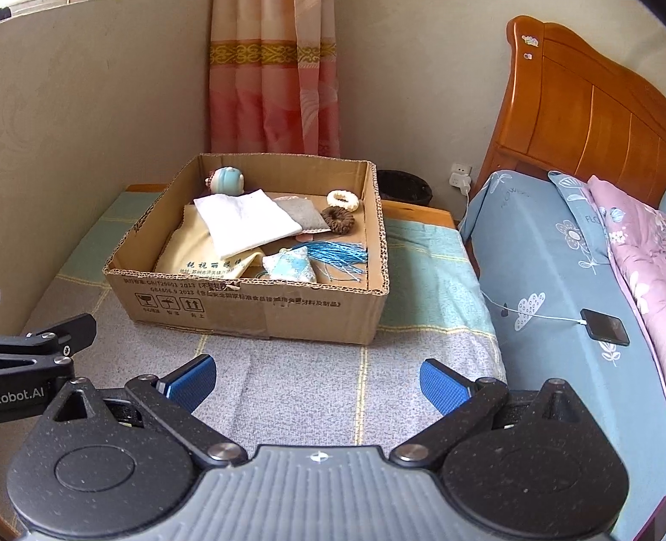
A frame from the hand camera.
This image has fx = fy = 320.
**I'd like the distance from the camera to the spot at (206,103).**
0.723 meters.

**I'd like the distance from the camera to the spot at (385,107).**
1.069 meters.

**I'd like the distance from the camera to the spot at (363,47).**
0.920 meters.

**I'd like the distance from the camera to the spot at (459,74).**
0.943 meters.

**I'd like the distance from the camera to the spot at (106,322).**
0.279 meters.

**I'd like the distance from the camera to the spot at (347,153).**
1.207 meters.

